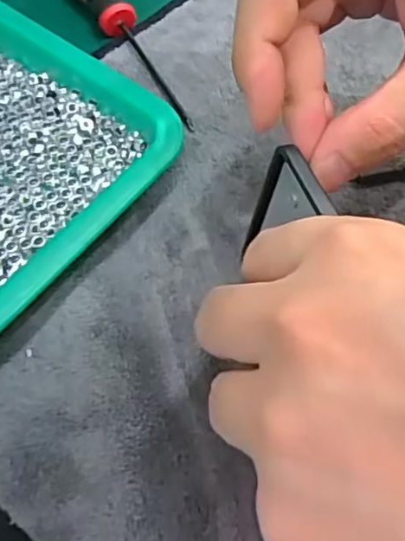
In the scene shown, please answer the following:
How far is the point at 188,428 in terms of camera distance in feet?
0.70

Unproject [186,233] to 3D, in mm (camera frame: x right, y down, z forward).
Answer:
(-6, -17, 246)

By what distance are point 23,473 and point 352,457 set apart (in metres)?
0.12

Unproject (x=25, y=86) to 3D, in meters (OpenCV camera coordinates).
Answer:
(-0.079, -0.082, 0.259)

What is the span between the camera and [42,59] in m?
0.26

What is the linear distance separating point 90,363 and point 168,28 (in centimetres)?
17.4

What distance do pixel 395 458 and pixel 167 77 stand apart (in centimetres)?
21.0

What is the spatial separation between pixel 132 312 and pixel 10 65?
0.13 m

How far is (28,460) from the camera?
205 millimetres

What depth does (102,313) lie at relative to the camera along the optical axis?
0.22m

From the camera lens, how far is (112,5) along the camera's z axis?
0.28 meters

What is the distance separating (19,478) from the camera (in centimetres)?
20.2

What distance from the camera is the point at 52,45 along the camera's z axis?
0.853 feet

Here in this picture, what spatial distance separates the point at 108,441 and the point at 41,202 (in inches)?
3.60

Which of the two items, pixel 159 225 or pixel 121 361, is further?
pixel 159 225

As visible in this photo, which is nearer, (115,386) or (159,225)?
(115,386)

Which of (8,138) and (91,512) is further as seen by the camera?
(8,138)

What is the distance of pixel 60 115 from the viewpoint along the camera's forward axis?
0.837 feet

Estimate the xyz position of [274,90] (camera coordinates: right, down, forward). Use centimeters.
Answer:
(2.1, -5.2, 16.6)

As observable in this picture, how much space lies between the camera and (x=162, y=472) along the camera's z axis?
20.5cm

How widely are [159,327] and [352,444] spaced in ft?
0.37
